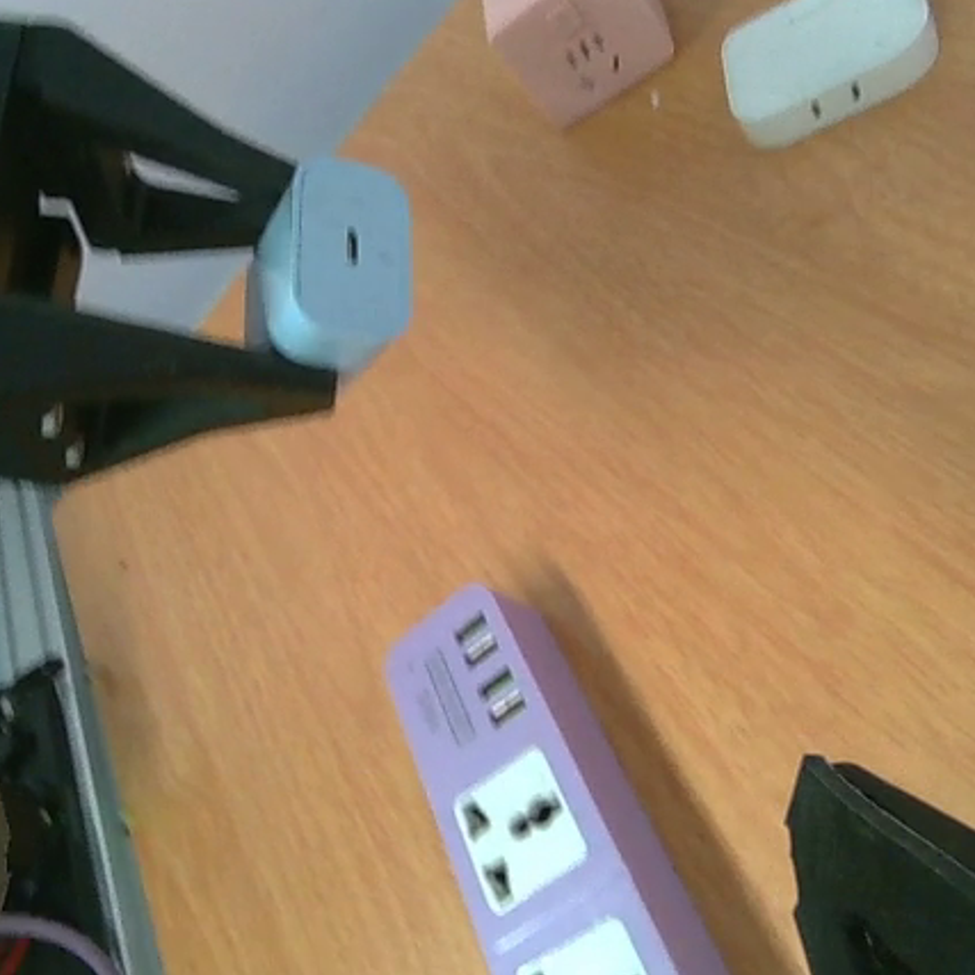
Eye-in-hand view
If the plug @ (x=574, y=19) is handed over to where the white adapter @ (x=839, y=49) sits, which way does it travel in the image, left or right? right
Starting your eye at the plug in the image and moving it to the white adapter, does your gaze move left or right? right
